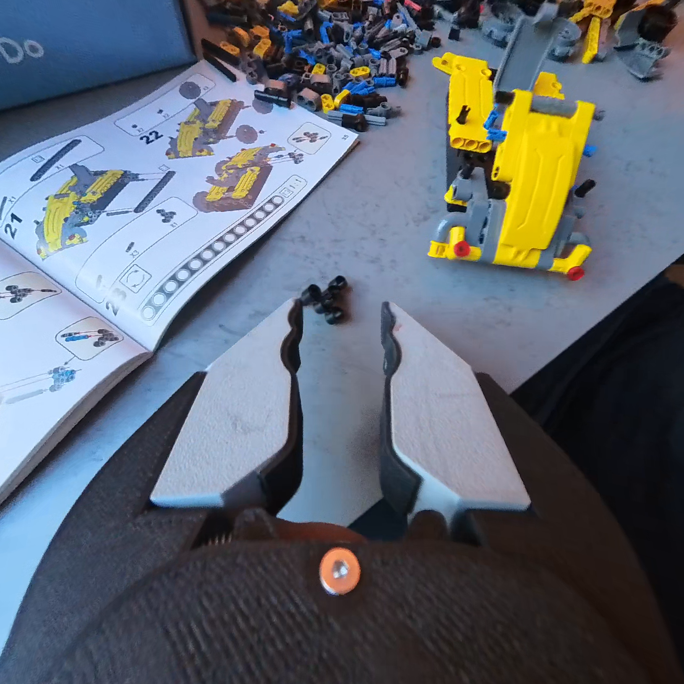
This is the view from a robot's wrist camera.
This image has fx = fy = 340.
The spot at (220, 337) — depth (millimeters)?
168 mm.

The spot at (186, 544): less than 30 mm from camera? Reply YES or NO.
NO.

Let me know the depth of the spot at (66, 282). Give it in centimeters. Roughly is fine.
17 cm.

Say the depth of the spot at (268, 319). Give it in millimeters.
117 mm.

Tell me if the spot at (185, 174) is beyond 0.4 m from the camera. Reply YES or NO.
NO.

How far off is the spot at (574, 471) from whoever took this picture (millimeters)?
68 mm.

